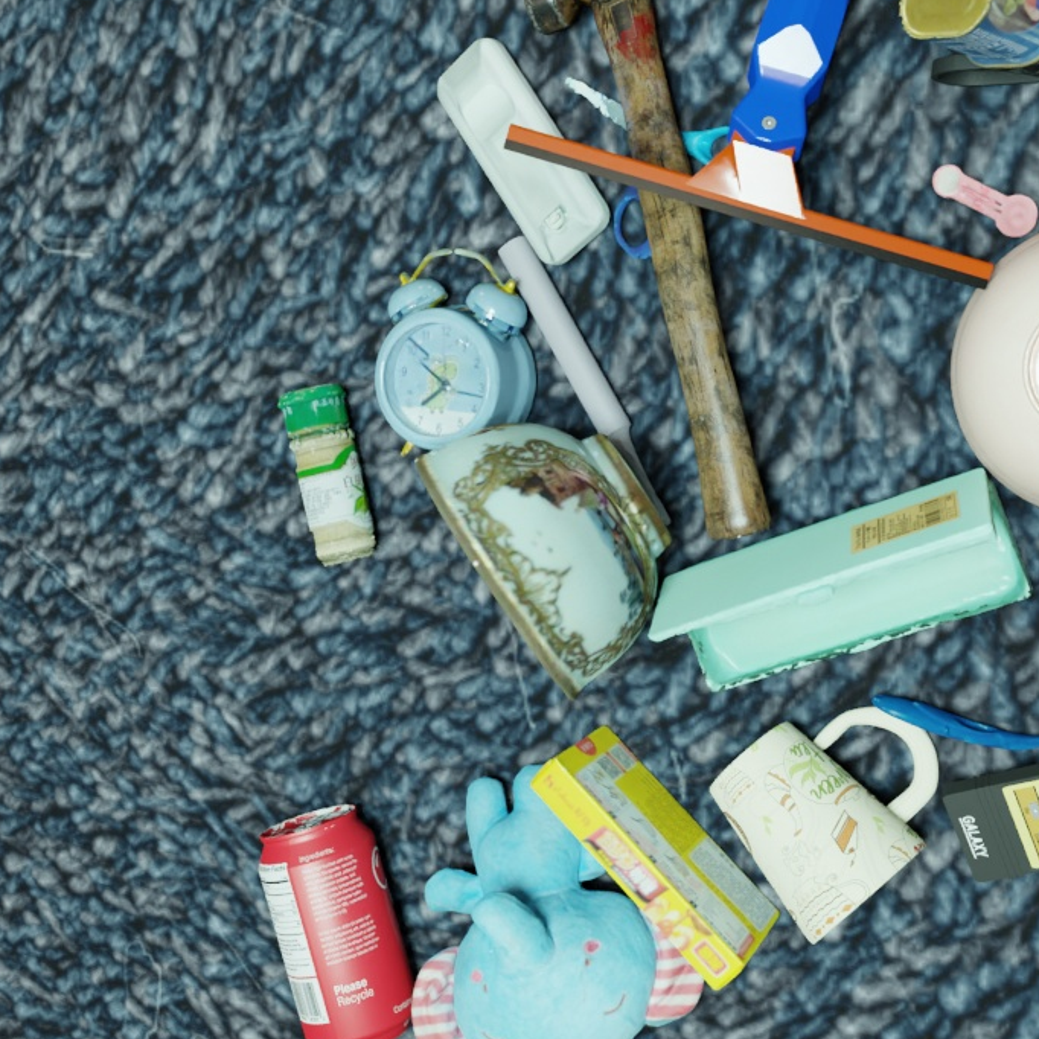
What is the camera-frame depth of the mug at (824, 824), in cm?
75.9
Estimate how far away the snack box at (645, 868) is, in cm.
79.4
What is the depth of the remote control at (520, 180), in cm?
80.2
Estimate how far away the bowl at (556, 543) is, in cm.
76.3
